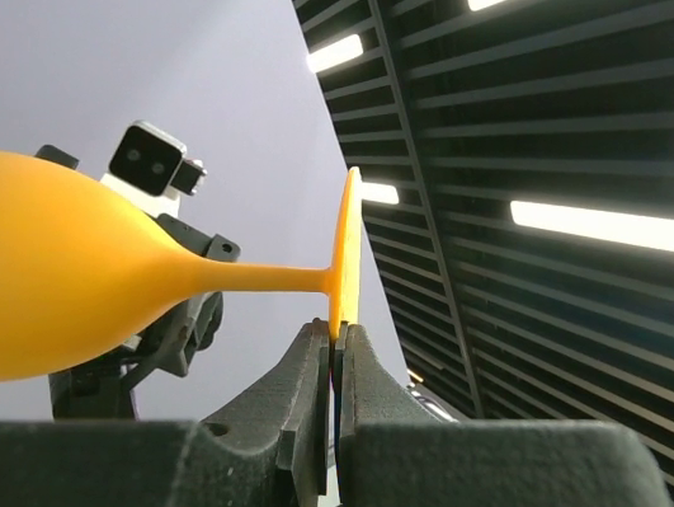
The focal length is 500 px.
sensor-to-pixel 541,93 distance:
1.87 metres
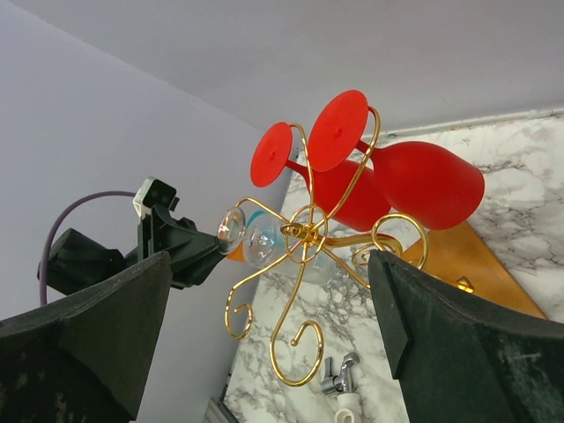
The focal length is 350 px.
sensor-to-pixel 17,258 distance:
0.69 metres
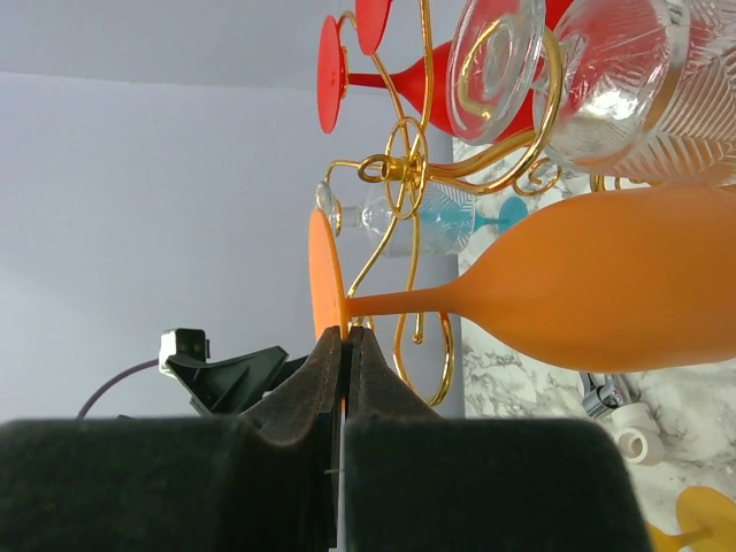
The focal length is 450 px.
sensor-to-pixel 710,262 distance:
0.13 metres
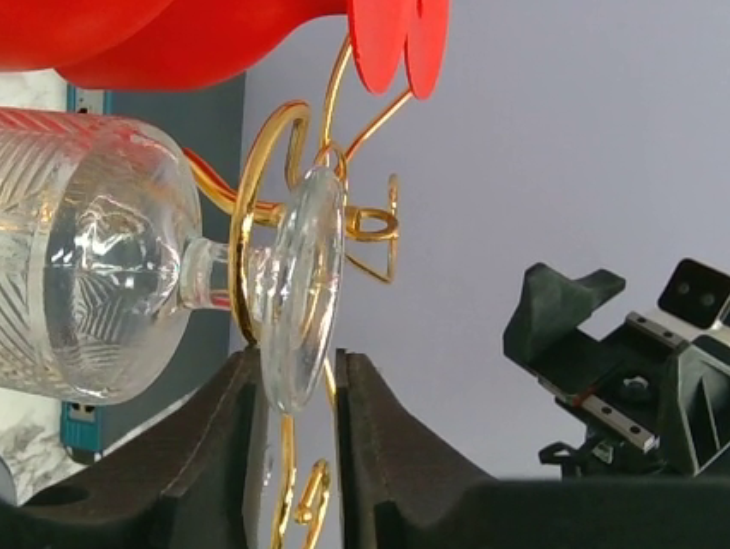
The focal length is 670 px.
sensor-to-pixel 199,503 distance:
0.08 metres
